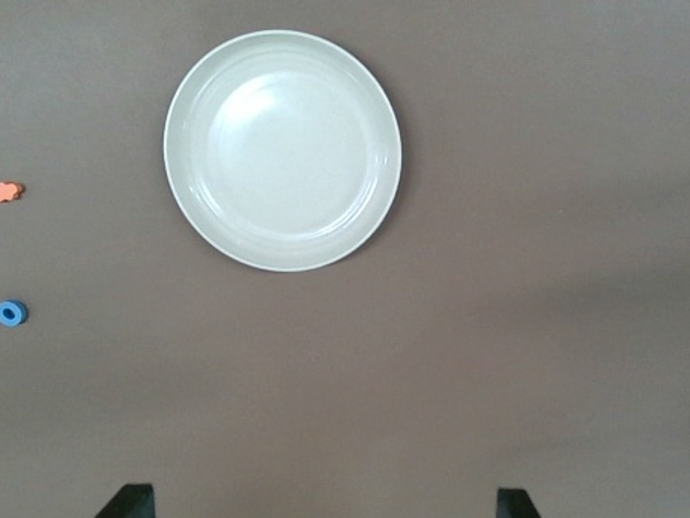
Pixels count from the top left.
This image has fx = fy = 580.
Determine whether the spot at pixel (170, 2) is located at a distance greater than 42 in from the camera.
No

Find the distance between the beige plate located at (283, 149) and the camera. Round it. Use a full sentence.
The z-distance from the camera to the beige plate located at (283, 149) is 20 in.

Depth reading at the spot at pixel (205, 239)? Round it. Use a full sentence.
The distance from the camera to the spot at pixel (205, 239) is 20 in.

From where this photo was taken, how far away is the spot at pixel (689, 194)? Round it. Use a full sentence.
The depth of the spot at pixel (689, 194) is 20 in.

